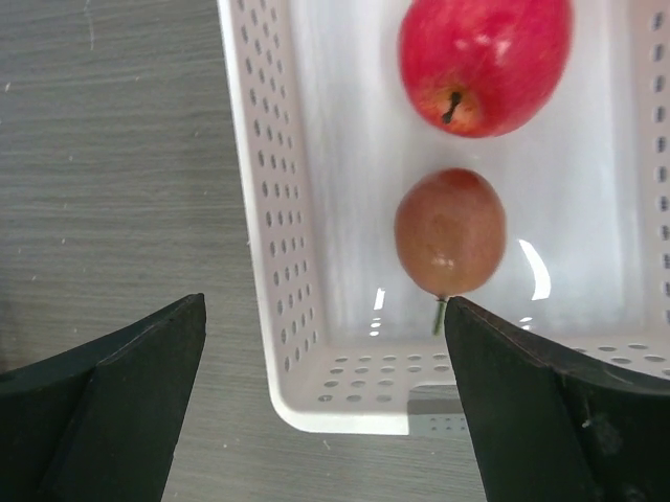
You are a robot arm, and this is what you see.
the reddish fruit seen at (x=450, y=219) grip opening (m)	0.054
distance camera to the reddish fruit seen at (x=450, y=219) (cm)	19.5
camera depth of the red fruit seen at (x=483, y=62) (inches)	6.8
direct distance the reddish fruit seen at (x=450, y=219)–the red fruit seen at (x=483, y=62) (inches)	2.7
